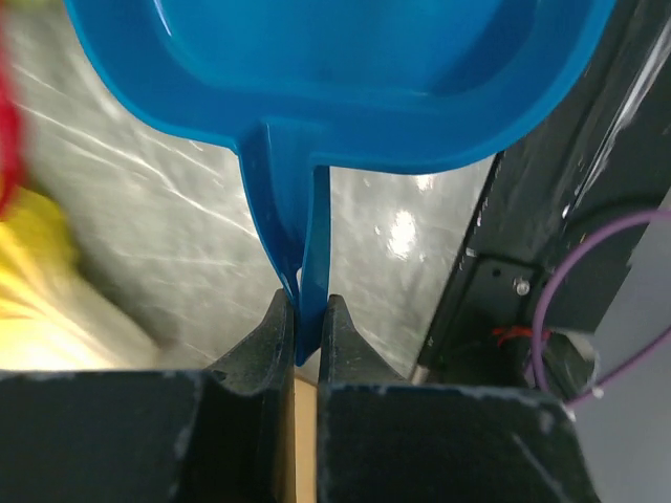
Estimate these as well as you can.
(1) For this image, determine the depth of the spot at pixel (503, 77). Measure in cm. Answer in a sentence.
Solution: The spot at pixel (503, 77) has a depth from the camera of 8.5 cm.
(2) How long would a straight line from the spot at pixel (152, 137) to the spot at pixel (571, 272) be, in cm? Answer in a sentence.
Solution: The direct distance between the spot at pixel (152, 137) and the spot at pixel (571, 272) works out to 32.4 cm.
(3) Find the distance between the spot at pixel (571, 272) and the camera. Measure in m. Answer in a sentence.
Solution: Looking through the camera, the spot at pixel (571, 272) is about 0.310 m away.
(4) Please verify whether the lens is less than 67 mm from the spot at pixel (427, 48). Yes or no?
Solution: no
